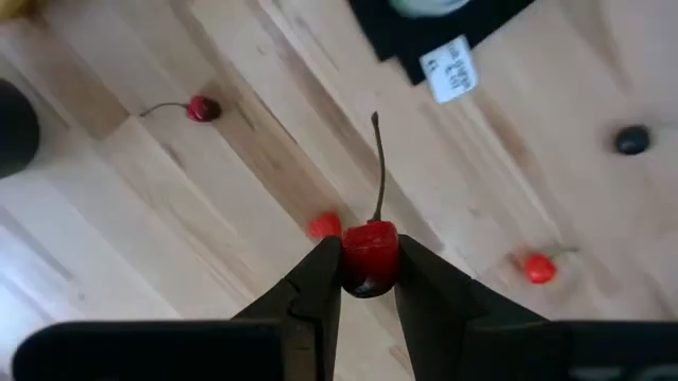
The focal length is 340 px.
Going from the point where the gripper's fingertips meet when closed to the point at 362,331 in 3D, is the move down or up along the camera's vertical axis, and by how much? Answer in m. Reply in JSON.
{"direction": "down", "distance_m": 0.108}

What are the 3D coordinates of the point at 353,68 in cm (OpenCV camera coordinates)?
(0.9, -9.8, 26.9)

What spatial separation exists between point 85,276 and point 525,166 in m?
0.391

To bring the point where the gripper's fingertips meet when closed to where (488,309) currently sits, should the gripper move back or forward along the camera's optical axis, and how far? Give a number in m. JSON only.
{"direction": "back", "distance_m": 0.048}

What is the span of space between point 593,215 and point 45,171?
0.467 meters

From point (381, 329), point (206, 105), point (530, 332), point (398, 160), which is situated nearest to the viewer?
point (530, 332)

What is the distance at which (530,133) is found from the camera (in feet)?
0.936

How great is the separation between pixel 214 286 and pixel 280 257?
0.209 feet

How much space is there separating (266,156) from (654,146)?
33.1 cm

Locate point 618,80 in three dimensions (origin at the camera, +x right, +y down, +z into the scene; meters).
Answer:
(0.228, -0.093, 0.279)

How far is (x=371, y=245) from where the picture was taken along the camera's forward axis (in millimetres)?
93

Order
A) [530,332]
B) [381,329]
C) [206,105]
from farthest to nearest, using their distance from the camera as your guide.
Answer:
[381,329], [206,105], [530,332]

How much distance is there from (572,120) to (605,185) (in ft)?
0.222

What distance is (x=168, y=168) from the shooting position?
10.97 inches

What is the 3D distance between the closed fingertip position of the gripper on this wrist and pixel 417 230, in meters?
0.197

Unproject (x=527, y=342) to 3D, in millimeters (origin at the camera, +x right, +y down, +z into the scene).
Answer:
(24, 19, 44)

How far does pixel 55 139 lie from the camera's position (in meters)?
0.271

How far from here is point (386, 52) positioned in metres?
0.263

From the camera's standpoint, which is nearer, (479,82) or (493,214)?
(479,82)

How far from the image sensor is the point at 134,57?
26.1cm

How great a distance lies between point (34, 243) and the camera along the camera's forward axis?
0.939 feet

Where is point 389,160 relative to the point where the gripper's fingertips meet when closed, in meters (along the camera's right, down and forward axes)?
(0.029, -0.047, 0.175)

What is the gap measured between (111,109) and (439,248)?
0.960 ft

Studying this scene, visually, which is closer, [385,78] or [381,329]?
[385,78]

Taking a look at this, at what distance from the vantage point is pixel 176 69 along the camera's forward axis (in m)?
0.264

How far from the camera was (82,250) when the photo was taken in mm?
289

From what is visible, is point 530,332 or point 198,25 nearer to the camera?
point 530,332
